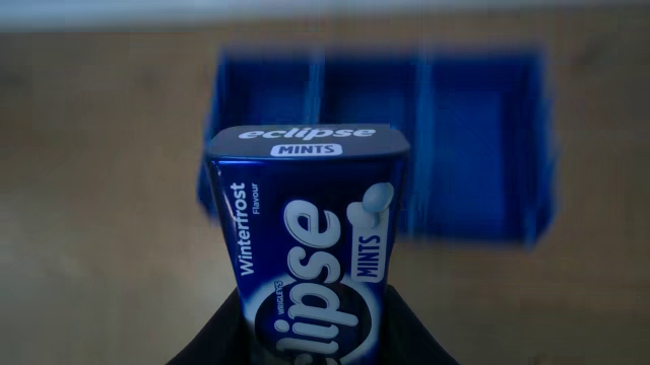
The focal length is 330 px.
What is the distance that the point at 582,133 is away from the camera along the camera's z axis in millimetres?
352

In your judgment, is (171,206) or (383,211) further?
(171,206)

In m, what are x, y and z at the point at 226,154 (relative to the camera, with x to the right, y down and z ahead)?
(-0.017, -0.006, 0.060)

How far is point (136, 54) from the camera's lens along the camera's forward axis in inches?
17.82

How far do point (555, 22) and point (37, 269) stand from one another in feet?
2.21

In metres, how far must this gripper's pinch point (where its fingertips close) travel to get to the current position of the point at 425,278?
0.26

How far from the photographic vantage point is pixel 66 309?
0.37m

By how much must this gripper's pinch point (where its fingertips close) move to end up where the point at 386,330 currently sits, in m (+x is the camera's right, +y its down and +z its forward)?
(0.013, 0.000, -0.030)

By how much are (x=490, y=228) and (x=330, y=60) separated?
0.23 meters

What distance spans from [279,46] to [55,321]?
41.4 cm

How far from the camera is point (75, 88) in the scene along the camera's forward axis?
0.45 m

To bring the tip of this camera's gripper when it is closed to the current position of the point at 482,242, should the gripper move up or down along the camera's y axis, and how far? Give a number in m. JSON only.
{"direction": "down", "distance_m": 0.027}

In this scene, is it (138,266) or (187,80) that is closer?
(138,266)

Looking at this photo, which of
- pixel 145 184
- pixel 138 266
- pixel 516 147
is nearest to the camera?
pixel 516 147

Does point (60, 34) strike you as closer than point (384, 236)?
No

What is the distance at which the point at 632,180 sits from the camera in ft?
1.09

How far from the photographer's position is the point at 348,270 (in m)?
0.07

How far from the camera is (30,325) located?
1.200ft

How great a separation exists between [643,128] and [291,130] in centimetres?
44.3

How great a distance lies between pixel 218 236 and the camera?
14.51 inches

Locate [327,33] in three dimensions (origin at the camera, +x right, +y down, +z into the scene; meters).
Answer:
(0.005, -0.195, 0.425)

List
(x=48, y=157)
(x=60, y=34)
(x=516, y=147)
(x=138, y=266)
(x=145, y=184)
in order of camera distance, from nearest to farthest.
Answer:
(x=516, y=147), (x=138, y=266), (x=145, y=184), (x=48, y=157), (x=60, y=34)

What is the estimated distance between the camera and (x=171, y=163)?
15.76 inches

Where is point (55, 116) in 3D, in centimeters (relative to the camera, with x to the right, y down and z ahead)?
(-35.8, -9.3, 44.0)

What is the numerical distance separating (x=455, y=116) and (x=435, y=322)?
8.67 inches

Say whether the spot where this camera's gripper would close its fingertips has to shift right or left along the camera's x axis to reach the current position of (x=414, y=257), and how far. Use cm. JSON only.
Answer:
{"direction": "right", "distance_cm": 9.3}

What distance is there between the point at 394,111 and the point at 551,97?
0.606 ft
